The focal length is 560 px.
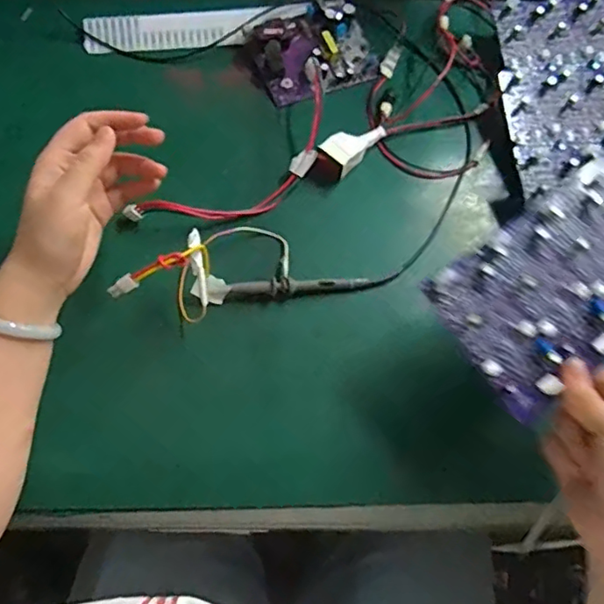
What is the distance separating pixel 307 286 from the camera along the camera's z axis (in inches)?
18.47

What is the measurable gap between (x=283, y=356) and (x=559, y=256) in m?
0.219

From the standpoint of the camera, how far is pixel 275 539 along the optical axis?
0.688m

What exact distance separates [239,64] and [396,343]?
33.5 centimetres

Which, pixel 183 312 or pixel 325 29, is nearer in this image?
pixel 183 312

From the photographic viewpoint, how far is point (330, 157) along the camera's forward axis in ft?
1.679

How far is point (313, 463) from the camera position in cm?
45.1

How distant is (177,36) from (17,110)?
18.4 centimetres

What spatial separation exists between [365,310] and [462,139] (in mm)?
210

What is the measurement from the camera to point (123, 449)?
1.400 feet

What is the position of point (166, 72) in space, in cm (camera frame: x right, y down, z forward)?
(-14.1, -23.9, 57.3)

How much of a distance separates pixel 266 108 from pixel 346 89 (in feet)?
0.275

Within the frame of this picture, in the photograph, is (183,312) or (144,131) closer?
(144,131)

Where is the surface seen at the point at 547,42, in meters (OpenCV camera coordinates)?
(0.249, -0.264, 0.573)

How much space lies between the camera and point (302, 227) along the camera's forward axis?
0.506 metres

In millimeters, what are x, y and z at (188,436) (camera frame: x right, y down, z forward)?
(-90, 106, 441)

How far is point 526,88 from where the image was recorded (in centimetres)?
54.1

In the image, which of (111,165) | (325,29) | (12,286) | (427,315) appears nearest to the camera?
(12,286)

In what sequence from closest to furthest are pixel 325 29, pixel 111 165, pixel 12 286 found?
pixel 12 286
pixel 111 165
pixel 325 29

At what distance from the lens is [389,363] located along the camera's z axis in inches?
18.18

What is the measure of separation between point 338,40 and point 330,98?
2.66 inches

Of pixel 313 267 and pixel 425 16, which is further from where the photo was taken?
pixel 425 16

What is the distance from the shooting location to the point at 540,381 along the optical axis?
0.377m
